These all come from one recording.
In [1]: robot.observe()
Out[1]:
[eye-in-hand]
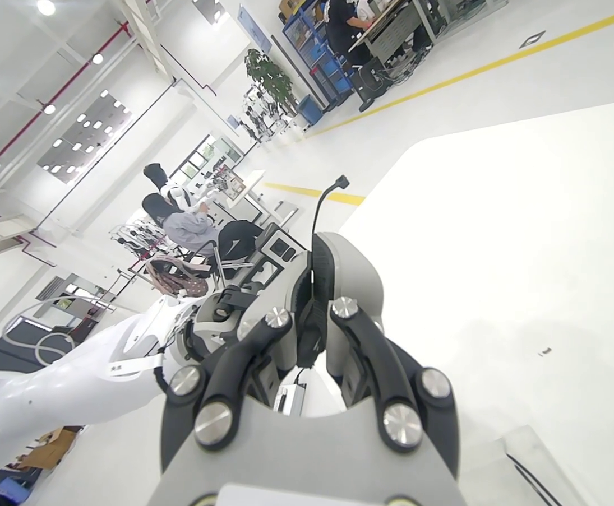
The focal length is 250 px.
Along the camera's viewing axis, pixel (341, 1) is 10.7 feet out.
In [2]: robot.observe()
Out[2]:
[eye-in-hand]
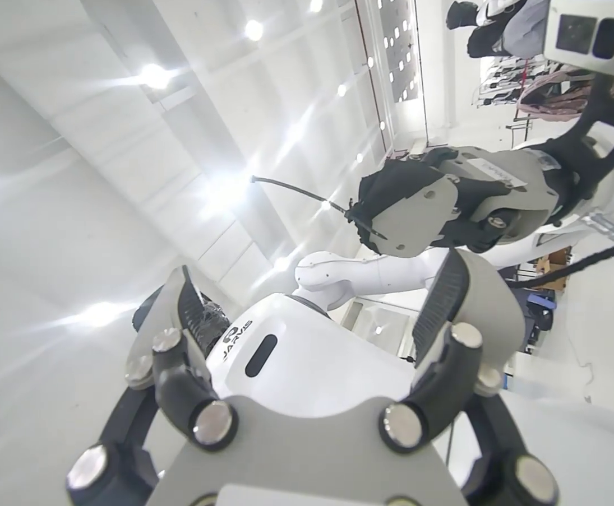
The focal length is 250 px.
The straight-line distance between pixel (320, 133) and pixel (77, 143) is 14.8 feet.
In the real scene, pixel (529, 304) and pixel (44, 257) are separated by 24.7 feet, point to point.
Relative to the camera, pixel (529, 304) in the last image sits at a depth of 13.3 feet.
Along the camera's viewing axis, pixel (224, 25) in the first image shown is 16.3 feet out.
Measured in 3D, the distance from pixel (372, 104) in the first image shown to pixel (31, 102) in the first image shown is 20.9 feet.
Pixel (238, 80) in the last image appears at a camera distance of 15.1 feet.
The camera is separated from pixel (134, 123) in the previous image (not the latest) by 17.4 feet.
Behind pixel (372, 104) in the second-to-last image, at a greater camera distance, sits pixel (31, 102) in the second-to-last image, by 4.3 feet.
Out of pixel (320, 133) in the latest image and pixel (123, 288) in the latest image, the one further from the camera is pixel (320, 133) in the latest image.
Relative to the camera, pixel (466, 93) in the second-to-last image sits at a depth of 6.6 feet.
